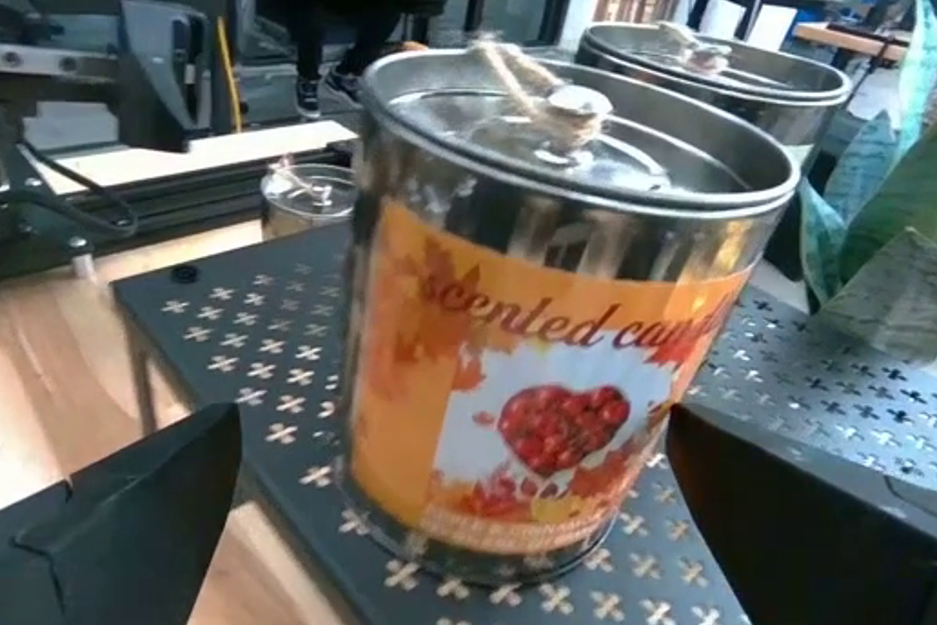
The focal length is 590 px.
(1) distance left right from fingers to the orange label at pixel (547, 342), in mm?
Solution: right by 10
